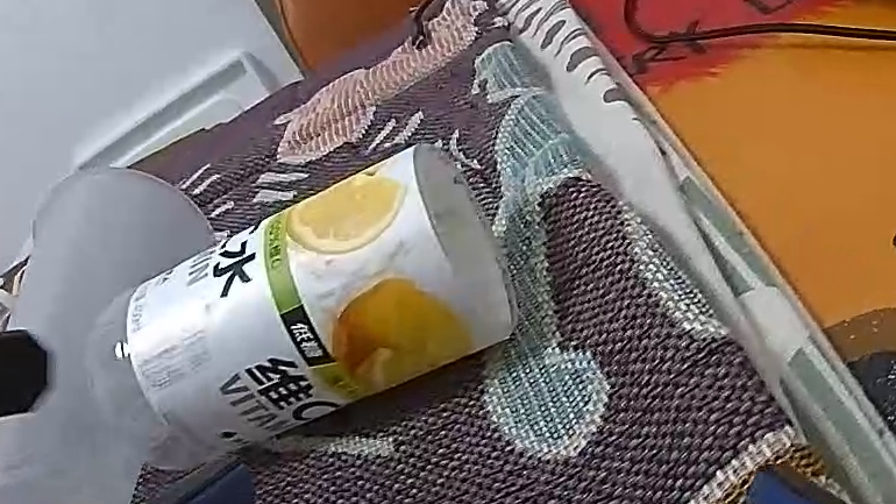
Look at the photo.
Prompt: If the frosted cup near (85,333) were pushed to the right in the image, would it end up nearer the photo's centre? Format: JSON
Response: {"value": "yes"}

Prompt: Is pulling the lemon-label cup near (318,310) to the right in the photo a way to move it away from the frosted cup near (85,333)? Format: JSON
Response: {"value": "yes"}

